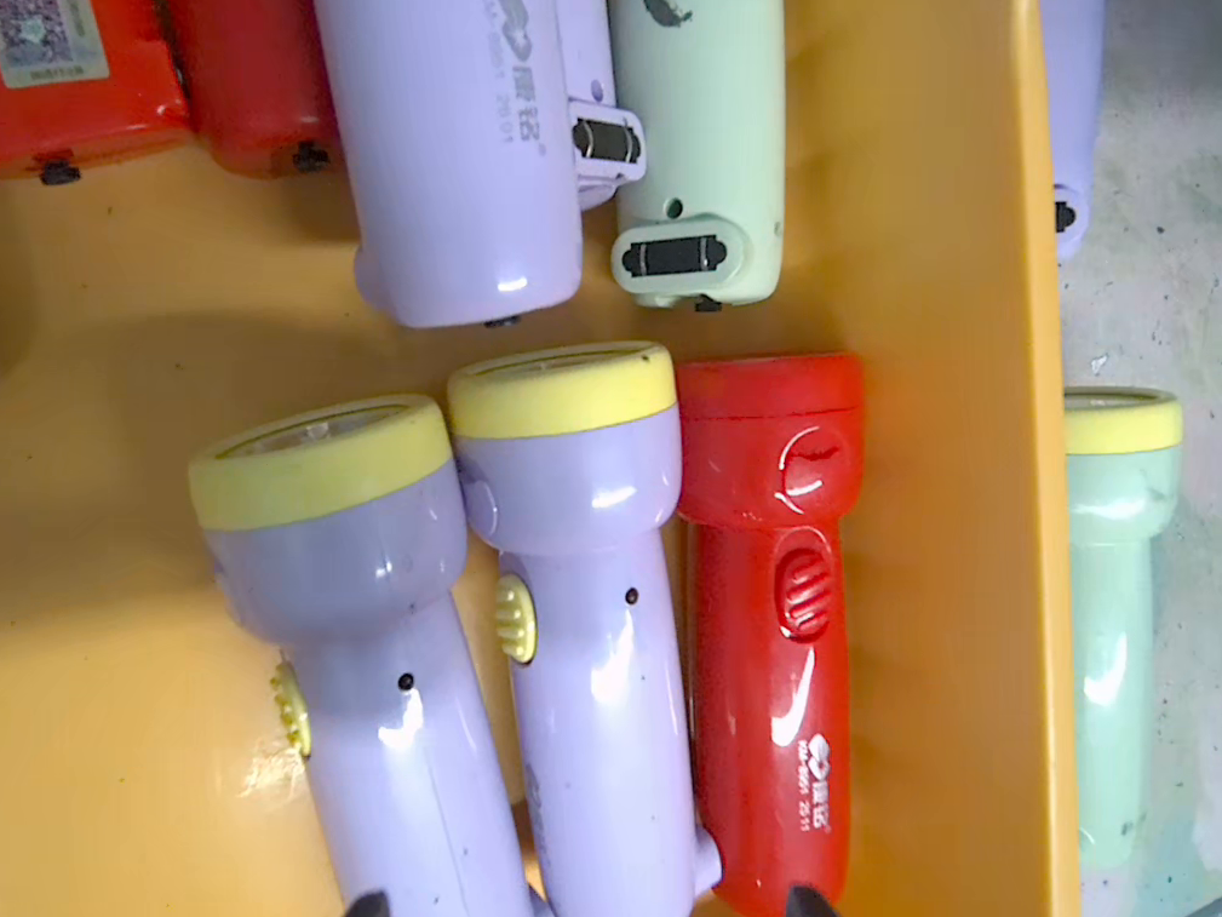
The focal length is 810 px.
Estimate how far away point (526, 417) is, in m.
0.145
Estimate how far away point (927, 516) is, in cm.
17.1
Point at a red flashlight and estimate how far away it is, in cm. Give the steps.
Pixel: (769, 416)
Edge pixels: (694, 638), (844, 638)
Apparent size = 844 - 694 = 150 px
Actual size ≈ 3.2 cm
Distance = focal length · actual size / apparent size = 810 · 3.2 / 150 = 17.3 cm
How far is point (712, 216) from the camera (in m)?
0.162
